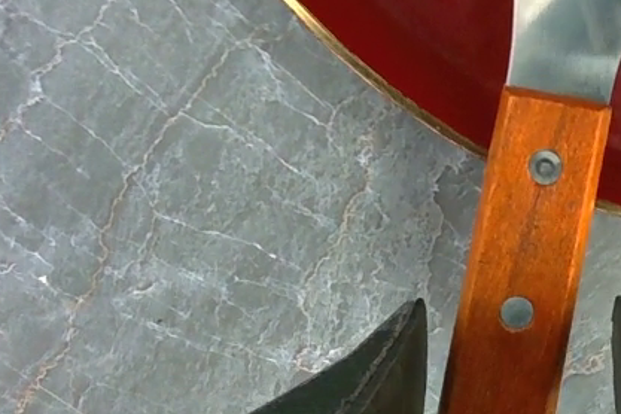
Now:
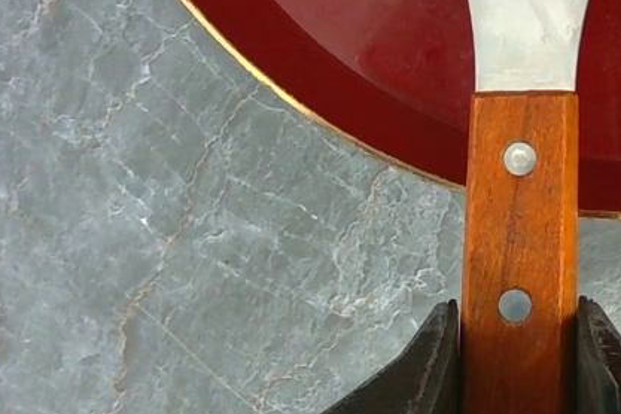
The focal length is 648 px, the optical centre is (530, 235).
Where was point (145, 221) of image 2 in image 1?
[44, 279]
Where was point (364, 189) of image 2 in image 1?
[334, 217]
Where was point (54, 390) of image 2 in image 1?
out of view
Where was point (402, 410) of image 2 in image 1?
on the gripper
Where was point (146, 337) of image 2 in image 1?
out of view
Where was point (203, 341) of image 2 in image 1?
out of view
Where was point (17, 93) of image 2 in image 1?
out of view
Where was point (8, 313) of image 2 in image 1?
out of view
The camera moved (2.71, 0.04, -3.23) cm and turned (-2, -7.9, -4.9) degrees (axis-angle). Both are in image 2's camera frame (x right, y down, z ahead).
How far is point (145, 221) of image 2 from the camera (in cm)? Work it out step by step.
Match in image 1: (44, 279)
Lens distortion: too large to triangulate
Depth: about 23.6 cm
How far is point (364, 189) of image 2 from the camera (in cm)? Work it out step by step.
Match in image 1: (334, 217)
Lens distortion: small
With the camera's turn undone = (334, 217) rotated by (2, 7.9, 4.9) degrees = (431, 183)
Disparity in x = 431 - 364 = 67 px
Pixels from centre = 431 - 530 = -99 px
Depth = (focal length * move right - pixels from centre * move ahead) / disparity = (648 * 2.71 - (-99) * (-3.23)) / 67 = (1756.08 - 319.77) / 67 = 1436.31 / 67 = 21.4 cm
